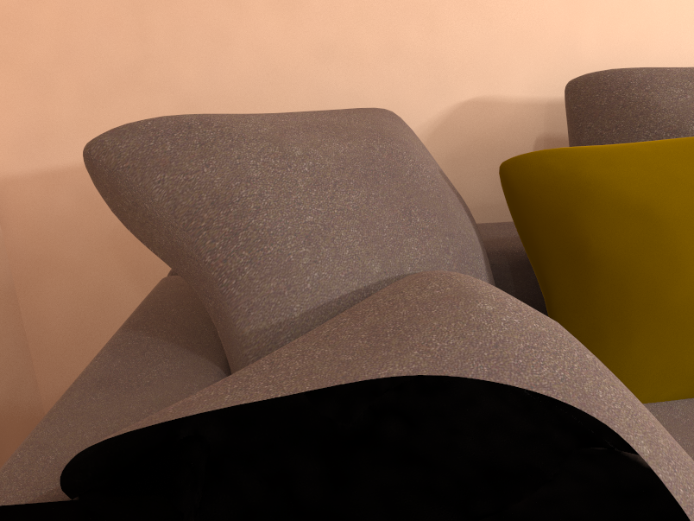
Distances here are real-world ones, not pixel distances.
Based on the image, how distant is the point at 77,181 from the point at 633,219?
1439mm

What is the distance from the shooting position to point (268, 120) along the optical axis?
4.41ft

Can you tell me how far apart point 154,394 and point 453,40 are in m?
1.21

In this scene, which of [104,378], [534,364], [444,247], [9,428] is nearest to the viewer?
[534,364]

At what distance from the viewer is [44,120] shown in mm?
2026

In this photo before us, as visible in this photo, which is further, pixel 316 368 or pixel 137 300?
pixel 137 300

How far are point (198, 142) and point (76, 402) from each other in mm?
431

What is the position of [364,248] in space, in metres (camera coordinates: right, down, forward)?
(0.03, -0.02, 1.21)

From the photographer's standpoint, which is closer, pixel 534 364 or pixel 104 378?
pixel 534 364

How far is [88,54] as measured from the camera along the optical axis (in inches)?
77.3

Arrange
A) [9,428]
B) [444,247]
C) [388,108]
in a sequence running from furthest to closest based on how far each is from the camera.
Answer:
[9,428] > [388,108] > [444,247]

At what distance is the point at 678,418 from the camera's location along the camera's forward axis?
1256mm

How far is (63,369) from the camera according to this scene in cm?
226

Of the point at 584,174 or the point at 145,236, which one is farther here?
the point at 584,174

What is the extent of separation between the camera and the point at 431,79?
1.93 meters

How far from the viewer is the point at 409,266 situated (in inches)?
49.4

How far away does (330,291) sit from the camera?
1.15m

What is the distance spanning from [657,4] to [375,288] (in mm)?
1162

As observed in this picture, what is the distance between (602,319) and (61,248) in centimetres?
148

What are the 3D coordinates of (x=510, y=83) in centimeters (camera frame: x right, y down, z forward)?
(41, -44, 192)

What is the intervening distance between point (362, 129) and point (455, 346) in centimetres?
66

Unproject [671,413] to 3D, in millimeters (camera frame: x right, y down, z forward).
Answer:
(547, 258, 1275)

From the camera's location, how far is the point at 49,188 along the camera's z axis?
2.08m
